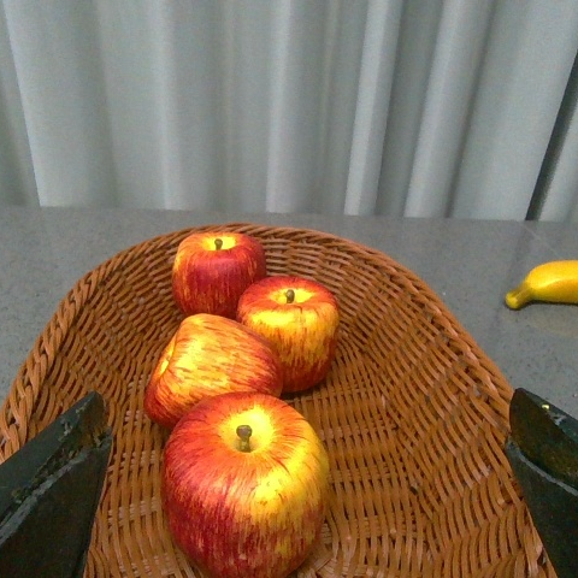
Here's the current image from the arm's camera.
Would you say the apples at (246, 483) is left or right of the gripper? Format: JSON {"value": "left"}
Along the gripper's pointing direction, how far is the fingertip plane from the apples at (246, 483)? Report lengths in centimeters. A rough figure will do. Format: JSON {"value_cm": 4}
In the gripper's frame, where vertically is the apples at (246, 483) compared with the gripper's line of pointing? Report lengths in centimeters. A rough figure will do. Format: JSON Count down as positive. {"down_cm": 8}
